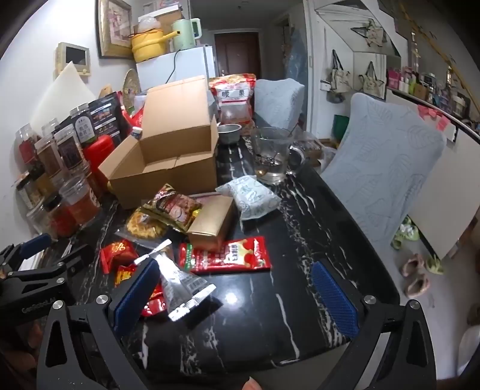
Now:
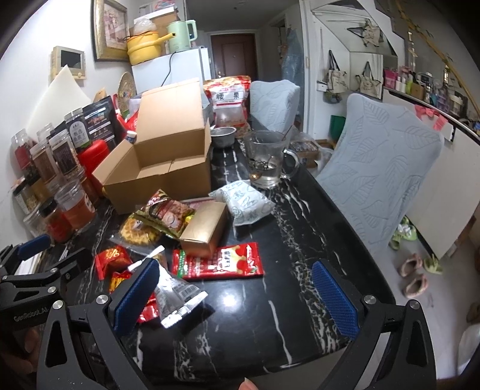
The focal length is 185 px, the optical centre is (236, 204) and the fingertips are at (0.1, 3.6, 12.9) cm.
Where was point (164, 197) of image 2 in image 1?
[171, 191]
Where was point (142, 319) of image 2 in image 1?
[149, 312]
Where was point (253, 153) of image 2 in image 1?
[259, 149]
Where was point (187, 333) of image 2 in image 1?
[194, 327]
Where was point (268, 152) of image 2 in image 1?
[274, 148]
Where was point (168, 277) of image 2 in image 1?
[176, 270]
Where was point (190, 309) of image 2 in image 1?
[198, 302]
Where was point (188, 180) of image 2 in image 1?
[195, 175]
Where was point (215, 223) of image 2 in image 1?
[222, 217]
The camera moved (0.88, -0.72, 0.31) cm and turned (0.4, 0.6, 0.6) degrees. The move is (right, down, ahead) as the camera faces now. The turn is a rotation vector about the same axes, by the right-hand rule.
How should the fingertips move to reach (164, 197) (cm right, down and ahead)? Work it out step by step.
Same point in image 1: (171, 191)
Lens distortion: small
With the camera's turn undone = (171, 191) rotated by (-0.4, -0.6, -0.6) degrees = (169, 193)
Shift in x = 169 − 164 = 5 px, too small to triangulate
Depth ≈ 30.2 cm
Right of the camera ≈ -12.3 cm
Down from the camera ≈ -1.2 cm
From the fingertips = (right, down, depth) − fingertips = (-12.3, -1.2, 30.2) − (0.1, 3.6, 12.9) = (-12.4, -4.8, 17.3) cm
If I closed now, would that point be between the fingertips? no
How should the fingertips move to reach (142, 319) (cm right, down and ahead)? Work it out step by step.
Same point in image 1: (149, 312)
Lens distortion: too large to triangulate
Depth ≈ 18.2 cm
Right of the camera ≈ -12.0 cm
Down from the camera ≈ 14.7 cm
From the fingertips = (right, down, depth) − fingertips = (-12.0, 14.7, 18.2) − (0.1, 3.6, 12.9) = (-12.1, 11.1, 5.3) cm
If I closed now, would that point be between the fingertips? no
